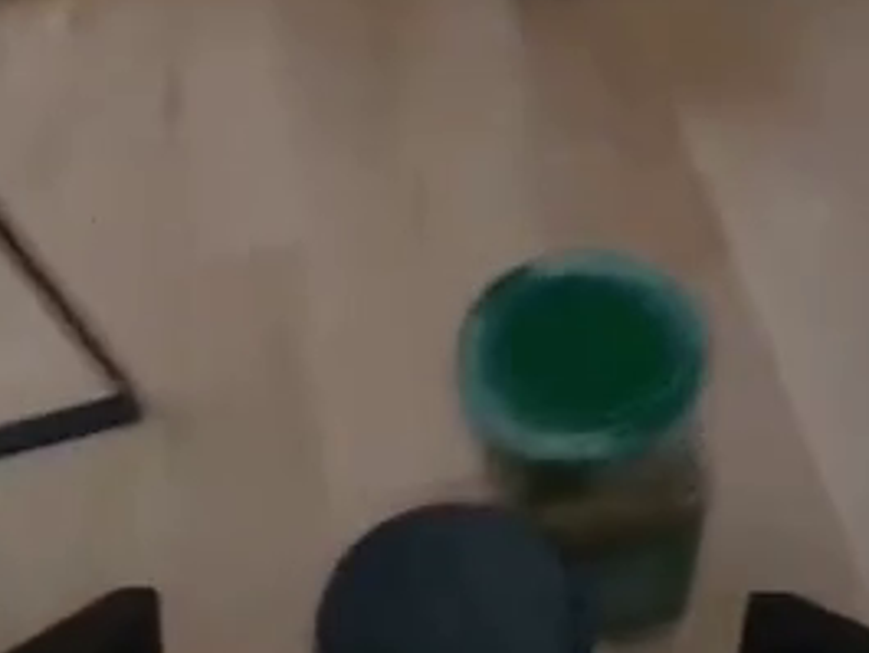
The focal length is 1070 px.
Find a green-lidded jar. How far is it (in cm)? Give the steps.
Pixel: (585, 346)
Endpoints: (483, 444), (703, 444)
Size in pixels = 703 - 483 = 220 px
Actual size ≈ 4.1 cm
Depth = focal length * actual size / size in pixels = 1070 * 4.1 / 220 = 19.9 cm
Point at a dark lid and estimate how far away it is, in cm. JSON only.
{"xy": [454, 625], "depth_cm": 16.9}
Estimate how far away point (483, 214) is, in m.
0.347
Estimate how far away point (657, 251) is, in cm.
32.7
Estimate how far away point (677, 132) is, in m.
0.347
